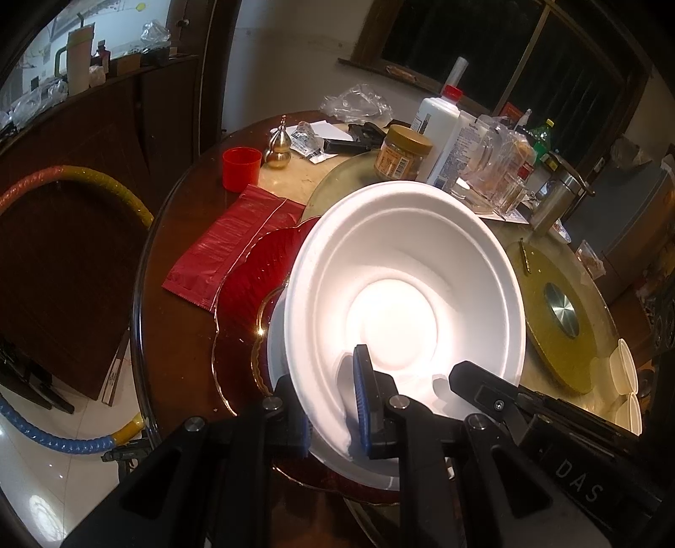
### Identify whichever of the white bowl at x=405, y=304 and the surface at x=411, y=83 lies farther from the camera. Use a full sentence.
Of the two, the white bowl at x=405, y=304 and the surface at x=411, y=83, the farther is the surface at x=411, y=83.

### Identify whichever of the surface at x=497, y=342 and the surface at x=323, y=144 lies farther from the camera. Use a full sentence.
Of the two, the surface at x=497, y=342 and the surface at x=323, y=144, the farther is the surface at x=323, y=144.

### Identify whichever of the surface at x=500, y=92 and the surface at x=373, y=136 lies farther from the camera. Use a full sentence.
Of the two, the surface at x=500, y=92 and the surface at x=373, y=136, the farther is the surface at x=500, y=92.

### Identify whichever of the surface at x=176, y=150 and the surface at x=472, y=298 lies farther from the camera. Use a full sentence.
Of the two, the surface at x=176, y=150 and the surface at x=472, y=298, the farther is the surface at x=176, y=150.

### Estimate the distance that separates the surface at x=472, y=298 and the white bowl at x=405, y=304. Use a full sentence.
The straight-line distance between the surface at x=472, y=298 and the white bowl at x=405, y=304 is 4.2 centimeters.

